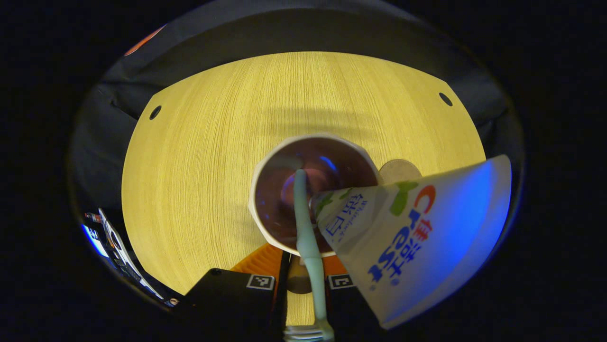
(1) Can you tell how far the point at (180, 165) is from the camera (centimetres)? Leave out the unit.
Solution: 23.1
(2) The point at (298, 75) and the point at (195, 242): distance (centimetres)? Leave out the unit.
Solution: 42.4
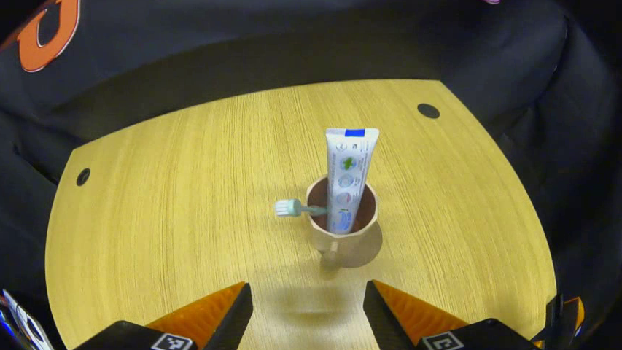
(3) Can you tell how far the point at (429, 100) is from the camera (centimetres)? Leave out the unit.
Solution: 44.8
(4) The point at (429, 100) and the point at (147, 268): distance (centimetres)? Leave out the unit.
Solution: 63.6
